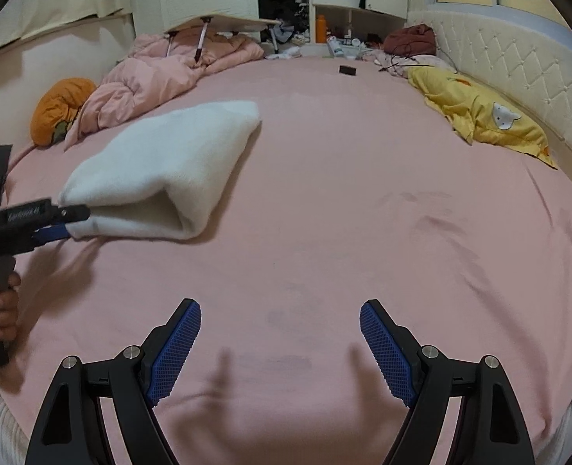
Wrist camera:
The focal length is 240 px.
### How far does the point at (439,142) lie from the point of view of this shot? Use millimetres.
374 millimetres

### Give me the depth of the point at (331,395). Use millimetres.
127 millimetres

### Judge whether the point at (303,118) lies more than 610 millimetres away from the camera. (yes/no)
no

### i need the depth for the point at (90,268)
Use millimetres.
198 millimetres

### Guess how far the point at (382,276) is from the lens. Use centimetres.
18.9 centimetres

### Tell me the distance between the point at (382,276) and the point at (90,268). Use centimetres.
29.6 centimetres

